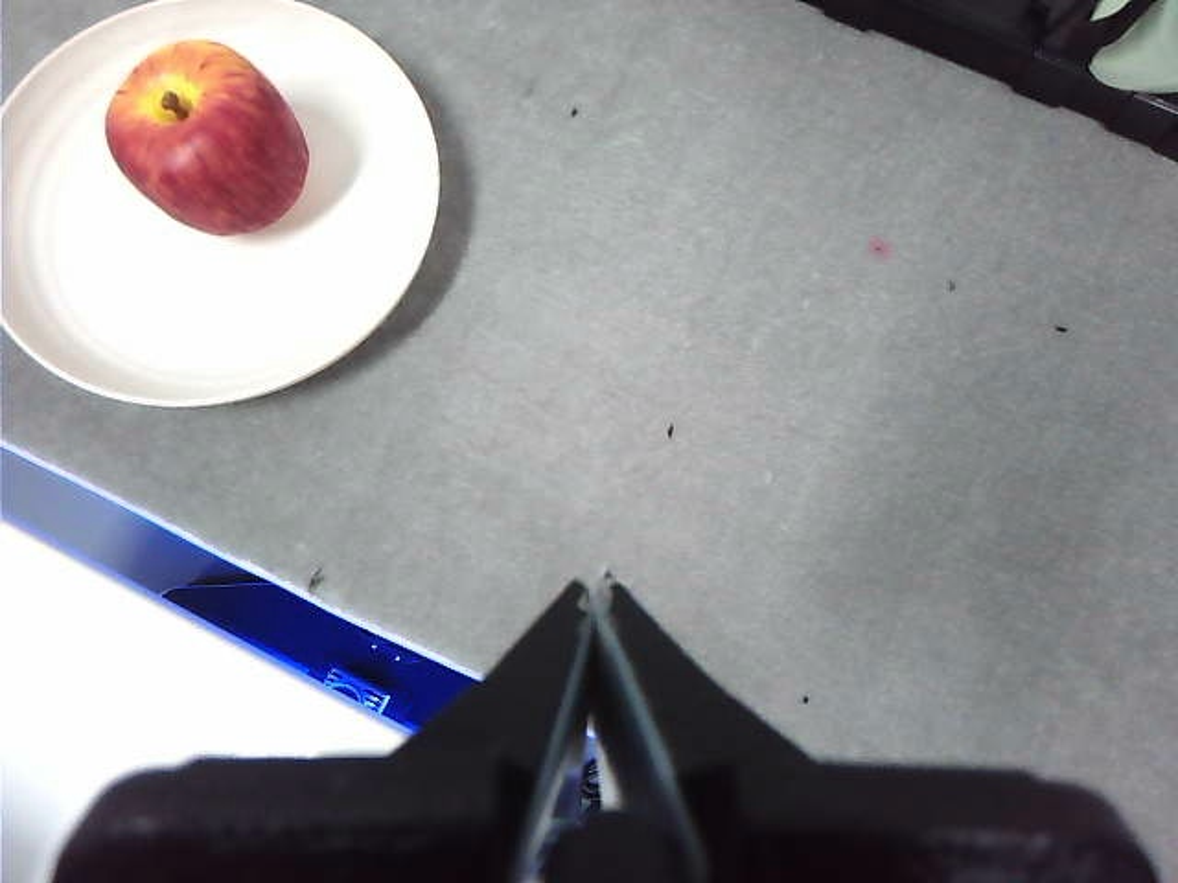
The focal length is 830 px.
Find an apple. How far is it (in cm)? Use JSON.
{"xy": [208, 138], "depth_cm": 31.7}
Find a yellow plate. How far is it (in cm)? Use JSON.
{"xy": [111, 304], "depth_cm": 37.1}
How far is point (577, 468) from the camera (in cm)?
36.3
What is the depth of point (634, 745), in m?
0.09
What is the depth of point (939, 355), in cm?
38.1
